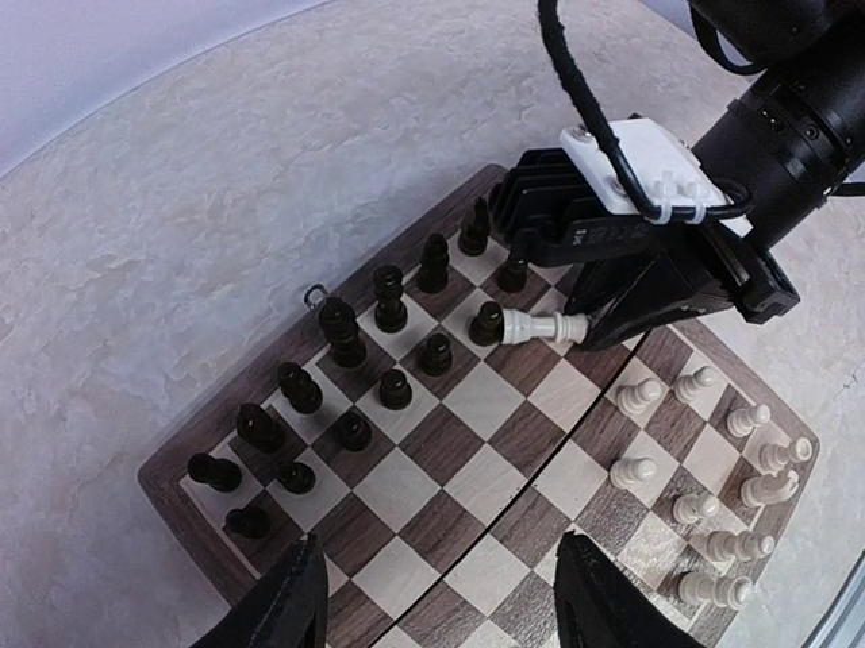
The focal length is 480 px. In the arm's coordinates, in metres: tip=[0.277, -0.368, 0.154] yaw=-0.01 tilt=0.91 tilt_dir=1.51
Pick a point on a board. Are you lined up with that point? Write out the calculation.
Board: pixel (439, 523)
Spot straight below the gripper: (422, 551)
Gap right in the picture ~ 0.008 m
Gap up in the picture ~ 0.013 m
Picture right, in the arm's axes = (cos(yaw), sin(yaw)) = (cos(-0.01), sin(-0.01)) = (1.000, -0.010)
Picture up, in the arm's axes = (-sin(yaw), cos(yaw)) = (0.010, 1.000)
Move = gap right * picture right + gap up * picture up = 0.008 * (1.000, -0.010) + 0.013 * (0.010, 1.000) = (0.008, 0.013) m
Goal = tip + move = (0.277, -0.368) + (0.008, 0.013) = (0.285, -0.355) m
Distance to move = sqrt(0.008**2 + 0.013**2) = 0.015 m
Lined up (within 0.02 m)? 0.015 < 0.02, so yes
